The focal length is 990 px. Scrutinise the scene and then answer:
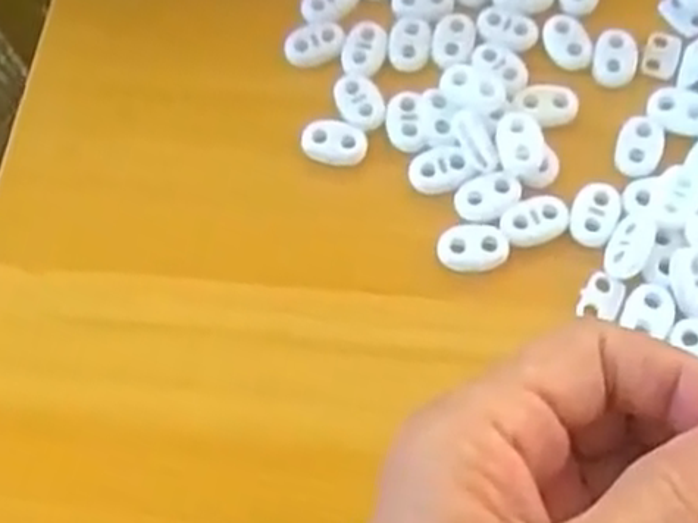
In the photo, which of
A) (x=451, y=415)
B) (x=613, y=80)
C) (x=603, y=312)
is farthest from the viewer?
(x=613, y=80)

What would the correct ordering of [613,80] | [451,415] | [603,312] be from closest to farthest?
[451,415], [603,312], [613,80]

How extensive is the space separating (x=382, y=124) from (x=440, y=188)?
0.031 metres

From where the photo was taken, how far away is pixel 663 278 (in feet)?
1.024

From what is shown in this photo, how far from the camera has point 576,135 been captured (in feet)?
1.106

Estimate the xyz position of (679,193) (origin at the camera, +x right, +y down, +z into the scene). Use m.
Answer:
(0.107, -0.022, 0.319)

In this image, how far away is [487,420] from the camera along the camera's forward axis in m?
0.207

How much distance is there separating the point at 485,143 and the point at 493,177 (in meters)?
0.012

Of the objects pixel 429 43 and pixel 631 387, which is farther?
pixel 429 43

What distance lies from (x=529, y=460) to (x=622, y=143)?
0.159 m

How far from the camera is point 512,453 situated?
206mm

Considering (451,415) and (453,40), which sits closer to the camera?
(451,415)

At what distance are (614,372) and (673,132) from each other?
143mm

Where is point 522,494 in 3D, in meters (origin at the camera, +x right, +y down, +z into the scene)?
(0.036, 0.048, 0.203)

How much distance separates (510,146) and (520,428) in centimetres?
14.0

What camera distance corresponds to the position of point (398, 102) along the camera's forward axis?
13.54 inches

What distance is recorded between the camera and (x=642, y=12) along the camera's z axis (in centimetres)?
35.7

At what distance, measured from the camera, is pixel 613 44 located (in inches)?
13.76

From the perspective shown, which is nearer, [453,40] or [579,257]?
[579,257]

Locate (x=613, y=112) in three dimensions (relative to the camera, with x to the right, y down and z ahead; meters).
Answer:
(0.091, -0.051, 0.341)

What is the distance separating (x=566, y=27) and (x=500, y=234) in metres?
0.085

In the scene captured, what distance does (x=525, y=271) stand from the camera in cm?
32.0

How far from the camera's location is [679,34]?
352 millimetres
